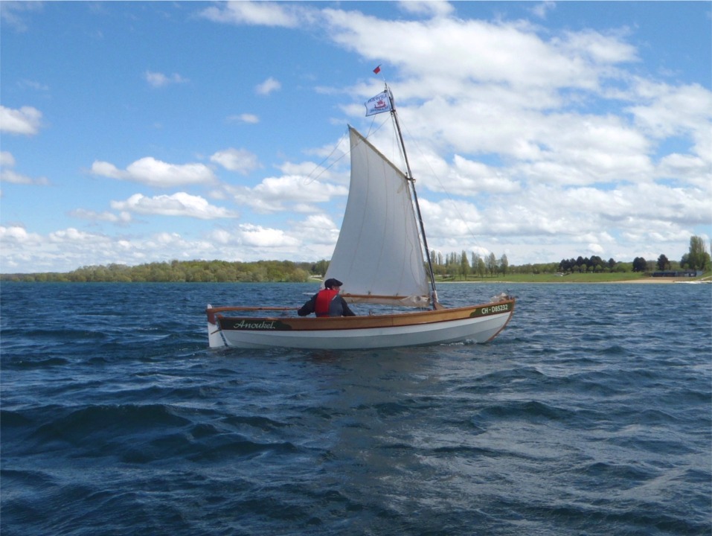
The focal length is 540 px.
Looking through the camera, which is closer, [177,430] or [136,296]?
[177,430]

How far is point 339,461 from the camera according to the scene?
29.4 ft

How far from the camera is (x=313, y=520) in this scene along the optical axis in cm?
686

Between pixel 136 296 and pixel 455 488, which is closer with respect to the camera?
pixel 455 488

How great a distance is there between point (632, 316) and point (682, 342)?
16.7 metres

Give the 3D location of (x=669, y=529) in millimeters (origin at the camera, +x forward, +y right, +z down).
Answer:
(6781, 3953, 3301)

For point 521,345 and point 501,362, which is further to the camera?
point 521,345

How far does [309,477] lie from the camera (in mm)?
8203

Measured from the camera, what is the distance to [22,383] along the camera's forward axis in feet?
50.3

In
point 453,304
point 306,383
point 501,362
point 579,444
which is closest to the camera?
point 579,444

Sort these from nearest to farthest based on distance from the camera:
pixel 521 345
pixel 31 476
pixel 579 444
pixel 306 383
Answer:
1. pixel 31 476
2. pixel 579 444
3. pixel 306 383
4. pixel 521 345

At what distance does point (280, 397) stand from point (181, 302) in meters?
46.6

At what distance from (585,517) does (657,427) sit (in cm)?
522

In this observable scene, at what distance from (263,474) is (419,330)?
13.7 metres

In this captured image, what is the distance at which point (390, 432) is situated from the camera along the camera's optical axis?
35.0 ft

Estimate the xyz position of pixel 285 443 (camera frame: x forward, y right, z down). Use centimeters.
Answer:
(983, -129, 320)

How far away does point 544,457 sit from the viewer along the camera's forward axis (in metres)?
9.17

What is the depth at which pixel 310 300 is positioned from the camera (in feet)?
69.2

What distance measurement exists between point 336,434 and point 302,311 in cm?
1061

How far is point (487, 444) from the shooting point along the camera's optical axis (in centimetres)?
988

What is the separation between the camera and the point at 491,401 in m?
13.1

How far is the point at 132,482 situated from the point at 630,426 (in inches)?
375

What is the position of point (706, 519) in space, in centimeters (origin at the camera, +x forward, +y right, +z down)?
(700, 456, 328)
